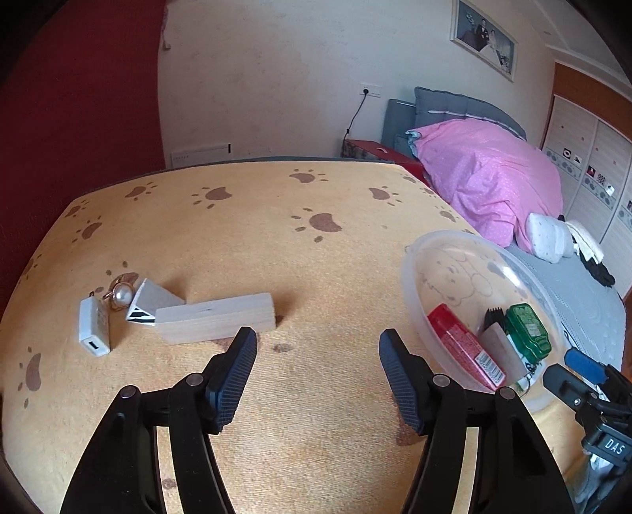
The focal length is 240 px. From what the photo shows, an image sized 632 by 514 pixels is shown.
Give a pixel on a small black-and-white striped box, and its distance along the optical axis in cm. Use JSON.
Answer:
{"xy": [151, 303], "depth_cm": 16.3}

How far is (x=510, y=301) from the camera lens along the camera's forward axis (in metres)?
0.24

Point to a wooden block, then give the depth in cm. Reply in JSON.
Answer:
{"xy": [216, 322], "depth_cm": 15.9}

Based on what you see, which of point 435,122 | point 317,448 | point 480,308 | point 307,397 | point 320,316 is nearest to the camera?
point 317,448

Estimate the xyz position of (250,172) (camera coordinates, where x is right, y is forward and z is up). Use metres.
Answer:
(-0.116, 0.391, 0.168)

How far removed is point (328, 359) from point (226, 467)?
109 mm

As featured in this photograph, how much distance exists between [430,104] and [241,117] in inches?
50.01

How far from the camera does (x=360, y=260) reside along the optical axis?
0.26m

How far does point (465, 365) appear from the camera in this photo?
154 millimetres

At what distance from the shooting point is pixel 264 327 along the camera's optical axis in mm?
180

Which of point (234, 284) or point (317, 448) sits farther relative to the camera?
point (234, 284)

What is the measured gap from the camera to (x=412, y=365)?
84 millimetres

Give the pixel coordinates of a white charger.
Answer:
[94, 325]

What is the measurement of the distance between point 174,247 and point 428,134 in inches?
64.59

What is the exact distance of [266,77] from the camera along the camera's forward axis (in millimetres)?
1123

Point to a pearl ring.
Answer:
[120,294]

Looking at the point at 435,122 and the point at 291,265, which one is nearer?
the point at 291,265

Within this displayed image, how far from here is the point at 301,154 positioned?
5.048 feet

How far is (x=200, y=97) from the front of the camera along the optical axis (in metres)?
1.07

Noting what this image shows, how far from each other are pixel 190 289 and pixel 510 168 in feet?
4.60

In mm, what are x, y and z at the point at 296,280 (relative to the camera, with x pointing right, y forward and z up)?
(-18, 226, -11)
